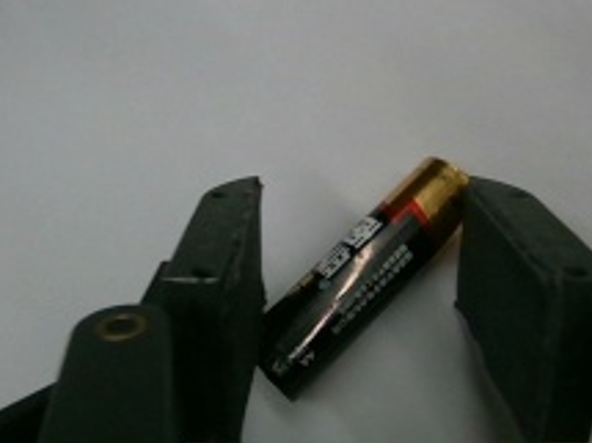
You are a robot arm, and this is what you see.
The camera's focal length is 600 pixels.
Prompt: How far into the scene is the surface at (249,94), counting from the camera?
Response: 5.3 in, roughly.

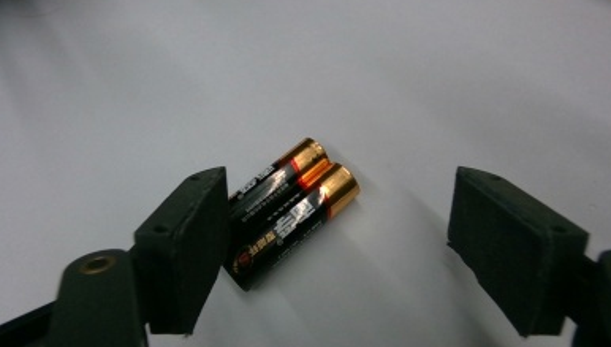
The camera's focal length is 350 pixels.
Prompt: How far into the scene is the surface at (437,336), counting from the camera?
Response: 3.8 in, roughly.

